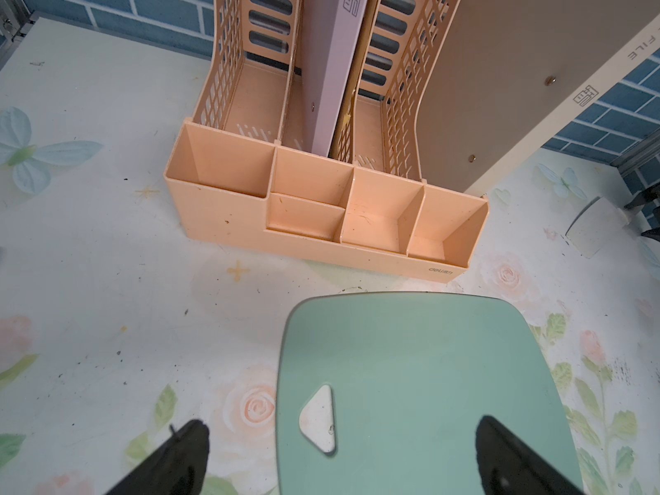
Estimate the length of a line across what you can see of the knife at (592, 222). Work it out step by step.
Real span ≈ 7.4 cm
Opposite edges: (580, 212), (612, 238)
Span in the image = √((612 - 580)² + (238 - 212)²) = 41 px
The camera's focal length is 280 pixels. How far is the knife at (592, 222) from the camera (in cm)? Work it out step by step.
Depth = focal length · real span / span in the image = 280 · 7.4 / 41 = 50.5 cm
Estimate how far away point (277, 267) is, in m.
0.32
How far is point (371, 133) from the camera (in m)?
0.45
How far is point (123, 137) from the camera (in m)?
0.34
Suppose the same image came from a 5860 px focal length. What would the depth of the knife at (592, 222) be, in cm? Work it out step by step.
Depth = focal length · real span / span in the image = 5860 · 7.4 / 41 = 1057.7 cm
